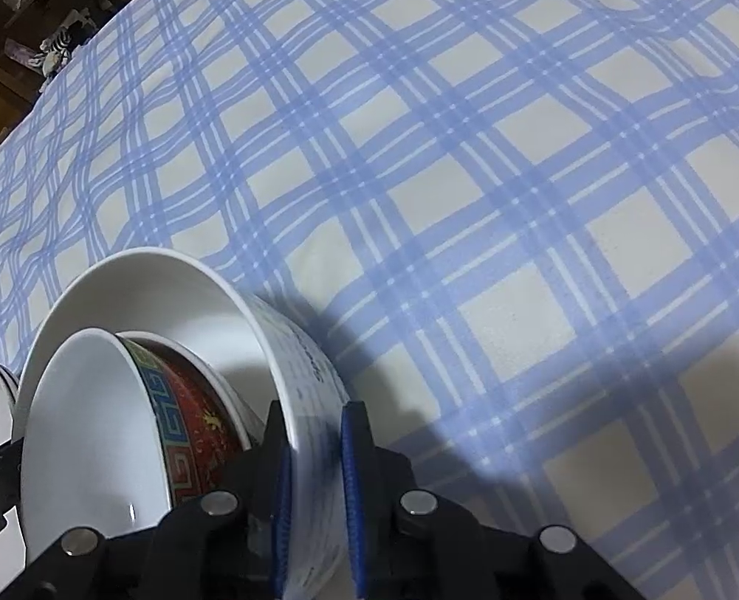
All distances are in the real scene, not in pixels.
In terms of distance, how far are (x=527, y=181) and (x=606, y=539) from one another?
120 millimetres

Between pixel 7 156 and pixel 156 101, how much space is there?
30.4 cm

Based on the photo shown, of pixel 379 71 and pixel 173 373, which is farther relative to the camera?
pixel 379 71

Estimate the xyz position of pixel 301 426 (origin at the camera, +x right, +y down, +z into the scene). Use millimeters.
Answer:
(-15, 30, 102)

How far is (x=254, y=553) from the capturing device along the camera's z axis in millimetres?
67

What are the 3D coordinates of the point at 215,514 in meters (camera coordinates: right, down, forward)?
(-0.026, 0.038, 0.070)

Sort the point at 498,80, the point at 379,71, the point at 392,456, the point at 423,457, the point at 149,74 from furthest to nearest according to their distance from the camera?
the point at 149,74
the point at 379,71
the point at 498,80
the point at 423,457
the point at 392,456

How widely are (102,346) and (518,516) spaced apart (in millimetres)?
133

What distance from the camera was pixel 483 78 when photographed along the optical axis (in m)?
0.173

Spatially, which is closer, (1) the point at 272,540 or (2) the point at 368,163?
(1) the point at 272,540

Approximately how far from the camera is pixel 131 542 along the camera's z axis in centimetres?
6.5

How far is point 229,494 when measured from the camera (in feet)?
0.249

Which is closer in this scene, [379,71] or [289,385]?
[289,385]

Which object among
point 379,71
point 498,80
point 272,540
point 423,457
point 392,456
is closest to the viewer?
point 272,540

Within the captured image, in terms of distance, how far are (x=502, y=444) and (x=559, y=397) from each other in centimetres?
2.2

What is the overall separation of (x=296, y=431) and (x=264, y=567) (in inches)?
1.52

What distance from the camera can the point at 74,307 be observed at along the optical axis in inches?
5.67

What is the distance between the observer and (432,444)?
13.7cm

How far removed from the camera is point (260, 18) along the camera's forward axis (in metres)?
0.249

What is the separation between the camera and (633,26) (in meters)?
0.158

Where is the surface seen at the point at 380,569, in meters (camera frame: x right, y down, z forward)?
(0.003, 0.044, 0.065)

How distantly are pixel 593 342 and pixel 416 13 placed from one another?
179 millimetres

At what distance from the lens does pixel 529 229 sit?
0.145m
